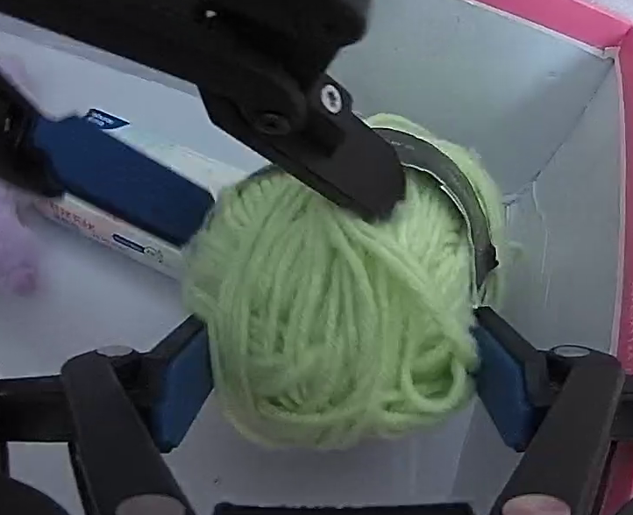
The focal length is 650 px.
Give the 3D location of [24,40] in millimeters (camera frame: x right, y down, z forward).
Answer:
(-137, -97, 270)

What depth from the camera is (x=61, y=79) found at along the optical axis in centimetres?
26.3

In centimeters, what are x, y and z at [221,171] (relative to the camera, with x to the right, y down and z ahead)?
(-3.4, -3.0, 23.0)

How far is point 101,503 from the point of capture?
2.43 inches

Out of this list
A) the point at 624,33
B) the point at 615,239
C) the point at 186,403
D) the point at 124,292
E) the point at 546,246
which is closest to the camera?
the point at 186,403

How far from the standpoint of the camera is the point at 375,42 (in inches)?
8.41

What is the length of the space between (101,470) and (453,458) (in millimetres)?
165

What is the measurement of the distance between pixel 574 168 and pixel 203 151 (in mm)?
142

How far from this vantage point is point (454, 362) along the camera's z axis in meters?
0.133

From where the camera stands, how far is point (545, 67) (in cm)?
19.7

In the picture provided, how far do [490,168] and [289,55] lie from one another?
17.1 centimetres

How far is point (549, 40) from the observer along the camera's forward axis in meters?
0.189

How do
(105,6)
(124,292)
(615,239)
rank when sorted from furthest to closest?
(124,292)
(615,239)
(105,6)

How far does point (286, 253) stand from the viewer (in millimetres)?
134

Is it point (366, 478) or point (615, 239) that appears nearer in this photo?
point (615, 239)

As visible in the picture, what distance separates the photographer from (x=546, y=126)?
216mm

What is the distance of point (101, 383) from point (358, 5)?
61mm

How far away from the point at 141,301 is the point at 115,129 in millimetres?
65

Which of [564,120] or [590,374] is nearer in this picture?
[590,374]

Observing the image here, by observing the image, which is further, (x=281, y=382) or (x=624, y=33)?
(x=624, y=33)

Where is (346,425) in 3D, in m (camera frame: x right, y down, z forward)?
(0.006, 0.035, 0.133)

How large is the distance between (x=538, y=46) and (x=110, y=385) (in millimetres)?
167

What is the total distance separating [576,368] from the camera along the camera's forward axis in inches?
3.61
